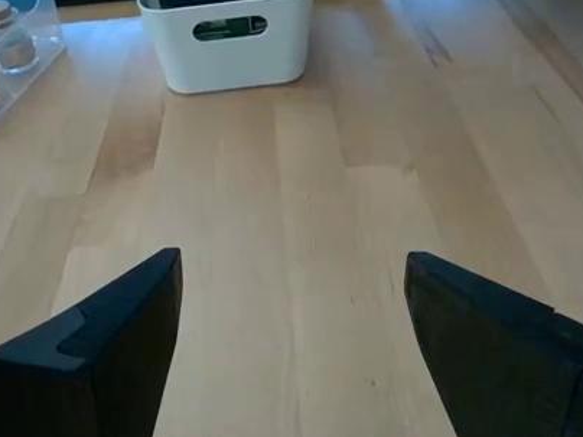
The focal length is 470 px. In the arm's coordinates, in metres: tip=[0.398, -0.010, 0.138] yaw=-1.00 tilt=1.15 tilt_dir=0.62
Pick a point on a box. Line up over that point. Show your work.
Box: at (253, 61)
Spot straight below the gripper: below the picture
Gap right in the picture: about -0.010 m
Gap up in the picture: about 0.284 m
Picture right, in the arm's axes = (cos(yaw), sin(yaw)) = (cos(-1.00), sin(-1.00)) = (0.540, -0.841)
Picture up, in the arm's axes = (-sin(yaw), cos(yaw)) = (0.841, 0.540)
Move = gap right * picture right + gap up * picture up = -0.010 * (0.540, -0.841) + 0.284 * (0.841, 0.540) = (0.233, 0.162) m
Target = tip + move = (0.398, -0.010) + (0.233, 0.162) = (0.631, 0.152) m
Distance to move = sqrt(0.233^2 + 0.162^2) = 0.284 m
Lined up before the move (within 0.02 m)? 0.284 >= 0.02, so no
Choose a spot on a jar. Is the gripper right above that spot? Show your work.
Jar: at (6, 35)
Spot straight below the gripper: below the picture
Gap right in the picture: about -0.224 m
Gap up in the picture: about 0.322 m
Picture right, in the arm's axes = (cos(yaw), sin(yaw)) = (cos(-1.00), sin(-1.00)) = (0.540, -0.841)
Picture up, in the arm's axes = (-sin(yaw), cos(yaw)) = (0.841, 0.540)
Move = gap right * picture right + gap up * picture up = -0.224 * (0.540, -0.841) + 0.322 * (0.841, 0.540) = (0.150, 0.362) m
Target = tip + move = (0.398, -0.010) + (0.150, 0.362) = (0.548, 0.352) m
Distance to move = sqrt(0.150^2 + 0.362^2) = 0.392 m
Lined up (within 0.02 m)? 0.392 >= 0.02, so no
